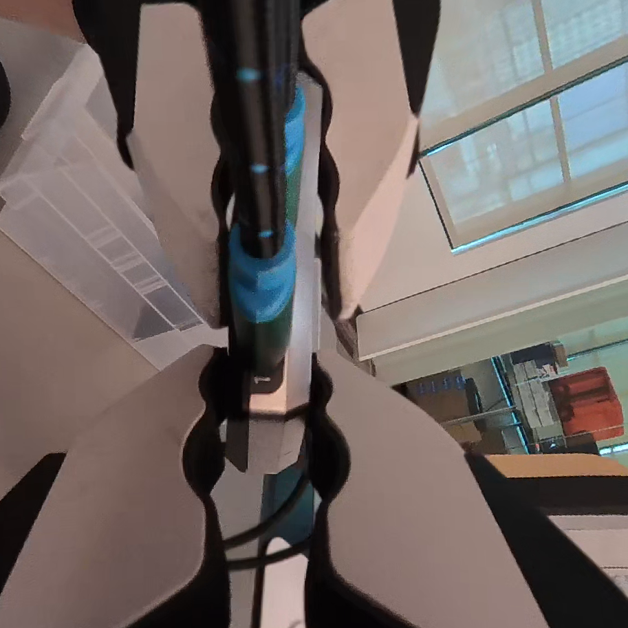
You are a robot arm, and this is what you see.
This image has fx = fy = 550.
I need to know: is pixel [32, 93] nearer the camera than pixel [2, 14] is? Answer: no
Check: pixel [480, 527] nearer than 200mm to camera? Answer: yes
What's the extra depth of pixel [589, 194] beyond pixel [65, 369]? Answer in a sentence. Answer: The gap is 3116mm.
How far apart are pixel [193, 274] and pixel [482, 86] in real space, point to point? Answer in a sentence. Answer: The distance is about 3229mm.
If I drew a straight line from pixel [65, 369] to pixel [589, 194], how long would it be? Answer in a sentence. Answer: My estimate is 3641mm.
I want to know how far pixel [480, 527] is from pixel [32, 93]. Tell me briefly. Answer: Roughly 483mm in a straight line.
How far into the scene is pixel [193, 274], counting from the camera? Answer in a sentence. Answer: The camera is 139mm from pixel [193, 274].
